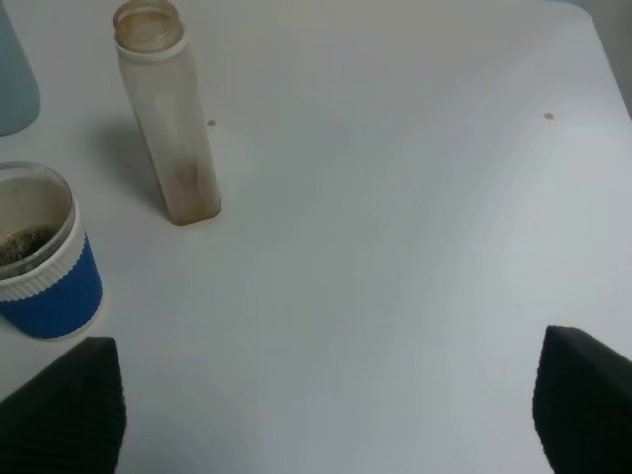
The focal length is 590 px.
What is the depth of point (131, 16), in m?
0.335
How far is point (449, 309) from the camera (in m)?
0.405
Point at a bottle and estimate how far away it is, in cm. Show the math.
Location: (165, 114)
Opposite edges: (136, 118), (199, 102)
Span in the image = √((199 - 136)² + (118 - 102)²) = 65 px
Actual span ≈ 4.0 cm
Depth = focal length · actual span / span in the image = 590 · 4.0 / 65 = 36.3 cm
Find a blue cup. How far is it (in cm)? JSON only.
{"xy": [39, 259], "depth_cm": 32.3}
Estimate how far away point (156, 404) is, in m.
0.358
